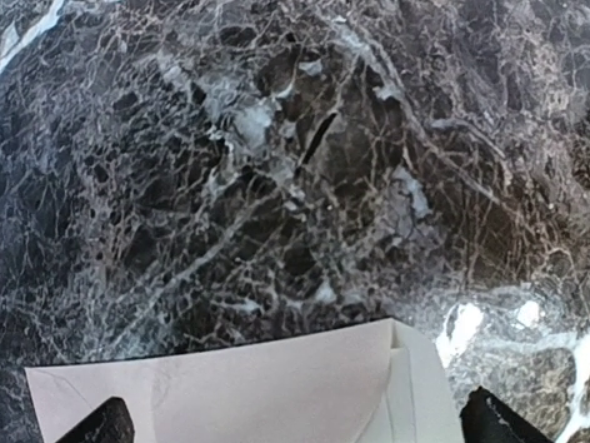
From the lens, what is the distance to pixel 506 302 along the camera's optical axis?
117 millimetres

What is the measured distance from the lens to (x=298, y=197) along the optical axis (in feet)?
0.386

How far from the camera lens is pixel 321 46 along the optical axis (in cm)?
12.1

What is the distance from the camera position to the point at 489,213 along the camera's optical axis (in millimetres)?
119

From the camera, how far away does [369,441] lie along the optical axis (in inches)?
4.45

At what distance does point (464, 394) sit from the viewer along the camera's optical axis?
4.53 inches

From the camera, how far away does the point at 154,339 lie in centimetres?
11.4

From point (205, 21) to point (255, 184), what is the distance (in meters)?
0.054

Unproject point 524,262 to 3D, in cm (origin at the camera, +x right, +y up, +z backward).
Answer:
(7.0, -1.3, -11.8)

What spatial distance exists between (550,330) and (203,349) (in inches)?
4.18

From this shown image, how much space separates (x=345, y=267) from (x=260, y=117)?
4.8 centimetres

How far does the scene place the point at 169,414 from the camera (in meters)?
0.111

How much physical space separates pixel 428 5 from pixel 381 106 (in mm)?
41

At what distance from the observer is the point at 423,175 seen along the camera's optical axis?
119mm

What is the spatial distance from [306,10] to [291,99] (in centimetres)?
3.1

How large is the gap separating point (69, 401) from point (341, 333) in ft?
0.276

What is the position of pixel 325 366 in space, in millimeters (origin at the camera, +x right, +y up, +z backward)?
(8, -40, -113)

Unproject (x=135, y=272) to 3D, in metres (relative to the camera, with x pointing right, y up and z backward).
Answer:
(-0.045, -0.015, -0.115)
